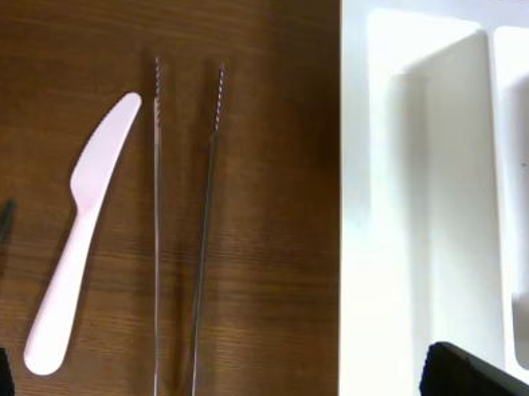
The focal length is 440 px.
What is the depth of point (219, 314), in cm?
25.8
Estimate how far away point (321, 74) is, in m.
0.293
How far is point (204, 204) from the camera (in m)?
0.268
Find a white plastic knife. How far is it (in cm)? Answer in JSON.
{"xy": [98, 160], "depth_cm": 26.3}
